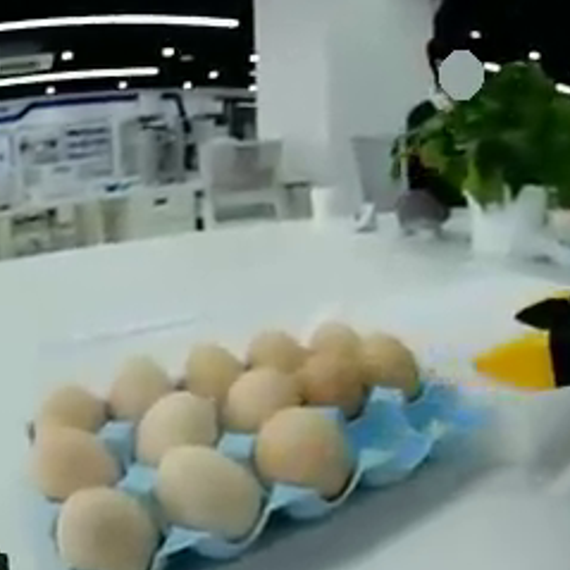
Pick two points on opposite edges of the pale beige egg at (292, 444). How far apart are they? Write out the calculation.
Real size ≈ 4.5 cm
Opposite edges: (258, 434), (352, 463)
Size in the image = √((352 - 258)² + (463 - 434)²) = 98 px
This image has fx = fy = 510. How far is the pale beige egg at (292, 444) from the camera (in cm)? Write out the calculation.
Depth = focal length × real size / size in the image = 510 × 4.5 / 98 = 23.4 cm
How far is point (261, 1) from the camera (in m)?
3.757
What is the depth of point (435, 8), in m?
3.645
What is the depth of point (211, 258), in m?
0.894
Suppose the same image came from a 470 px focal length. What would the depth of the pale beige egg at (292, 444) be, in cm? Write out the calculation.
Depth = focal length × real size / size in the image = 470 × 4.5 / 98 = 21.6 cm
